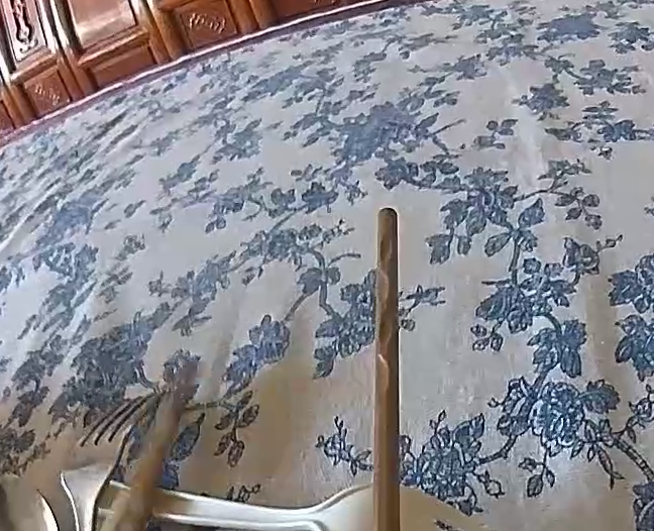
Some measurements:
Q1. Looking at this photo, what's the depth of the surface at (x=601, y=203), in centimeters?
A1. Roughly 23.8 cm.

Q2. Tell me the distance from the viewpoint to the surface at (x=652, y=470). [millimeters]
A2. About 140 mm from the camera.

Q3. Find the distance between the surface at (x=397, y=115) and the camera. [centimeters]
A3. Looks like 36.4 cm.

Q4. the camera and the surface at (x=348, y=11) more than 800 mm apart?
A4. yes

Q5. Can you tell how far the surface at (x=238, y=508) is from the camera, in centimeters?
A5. That's 16.9 cm.

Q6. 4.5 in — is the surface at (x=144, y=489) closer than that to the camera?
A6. no

